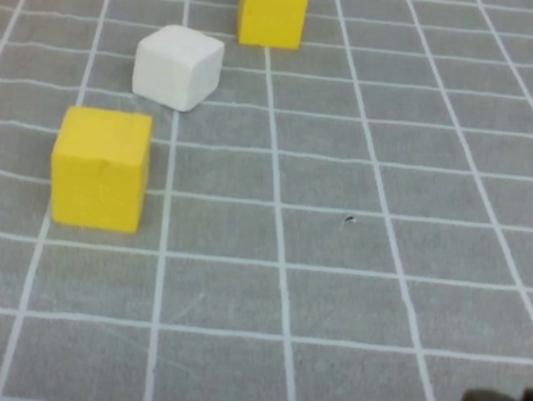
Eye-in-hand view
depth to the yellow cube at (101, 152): 31.5 cm
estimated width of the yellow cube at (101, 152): 3.7 cm
